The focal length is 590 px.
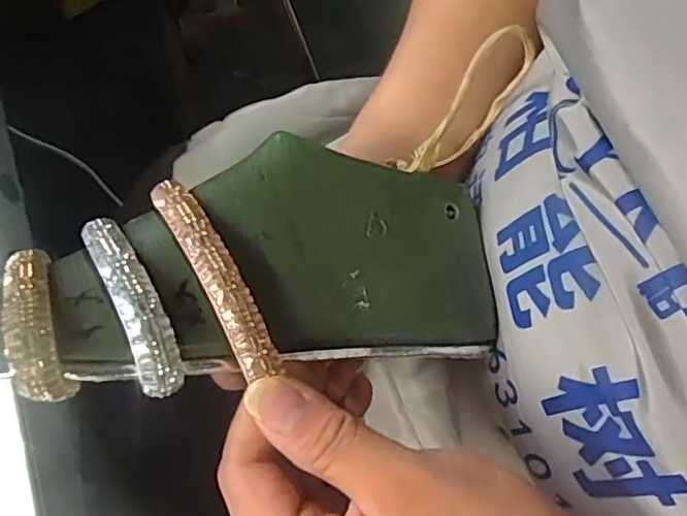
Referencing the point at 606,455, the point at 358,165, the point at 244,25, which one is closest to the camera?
the point at 606,455

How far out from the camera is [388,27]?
4.640 feet

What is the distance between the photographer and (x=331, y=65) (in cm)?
139.8

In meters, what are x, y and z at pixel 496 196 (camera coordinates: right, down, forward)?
(0.069, -0.028, 0.268)

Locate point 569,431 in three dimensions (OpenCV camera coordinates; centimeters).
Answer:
(8.6, 6.6, 22.6)

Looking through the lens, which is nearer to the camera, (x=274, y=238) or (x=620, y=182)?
(x=620, y=182)

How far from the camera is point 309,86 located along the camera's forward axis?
1.524 feet

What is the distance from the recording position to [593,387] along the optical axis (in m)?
0.212

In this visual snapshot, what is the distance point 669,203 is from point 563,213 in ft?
0.211

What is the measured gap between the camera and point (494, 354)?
262mm

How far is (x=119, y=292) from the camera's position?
188mm

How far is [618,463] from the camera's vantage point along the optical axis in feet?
0.693

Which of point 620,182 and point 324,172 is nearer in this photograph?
point 620,182

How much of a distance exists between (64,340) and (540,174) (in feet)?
0.604

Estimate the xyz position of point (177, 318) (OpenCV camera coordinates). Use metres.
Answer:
(-0.054, 0.020, 0.194)

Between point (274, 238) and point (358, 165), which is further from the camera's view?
point (358, 165)

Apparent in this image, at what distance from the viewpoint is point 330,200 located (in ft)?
0.783

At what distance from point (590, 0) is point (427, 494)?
0.154 metres

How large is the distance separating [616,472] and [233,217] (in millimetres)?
167

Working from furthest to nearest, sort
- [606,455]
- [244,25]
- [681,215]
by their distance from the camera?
[244,25]
[606,455]
[681,215]

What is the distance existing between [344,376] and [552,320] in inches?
3.26

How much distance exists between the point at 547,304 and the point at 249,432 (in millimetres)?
122

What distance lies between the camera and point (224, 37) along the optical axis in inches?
46.04
